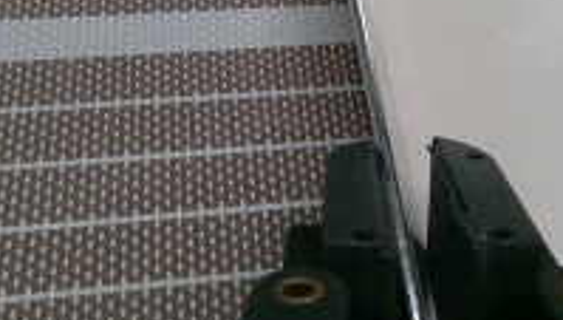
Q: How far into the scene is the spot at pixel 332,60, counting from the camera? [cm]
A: Around 13.2cm.
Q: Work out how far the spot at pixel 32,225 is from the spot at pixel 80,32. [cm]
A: Roughly 4.4cm in a straight line.
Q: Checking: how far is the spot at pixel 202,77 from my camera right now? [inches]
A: It's about 5.1in away.
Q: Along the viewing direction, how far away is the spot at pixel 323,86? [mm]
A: Looks like 129mm.
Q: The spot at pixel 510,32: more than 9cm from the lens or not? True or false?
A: True
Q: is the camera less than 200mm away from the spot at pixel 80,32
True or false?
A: True
